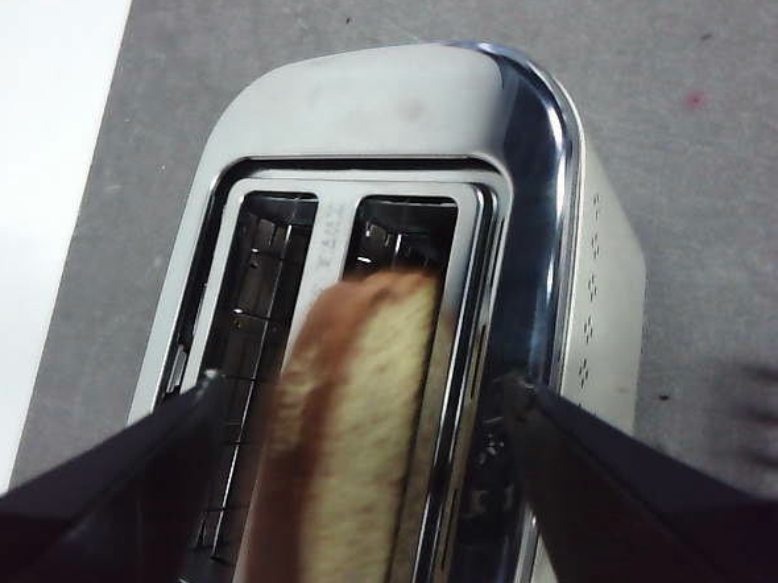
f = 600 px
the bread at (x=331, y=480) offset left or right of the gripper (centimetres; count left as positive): 0.8
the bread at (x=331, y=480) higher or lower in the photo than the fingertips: lower
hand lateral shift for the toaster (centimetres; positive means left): -2.4
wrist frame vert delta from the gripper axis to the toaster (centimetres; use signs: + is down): -3.8
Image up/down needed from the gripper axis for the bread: down
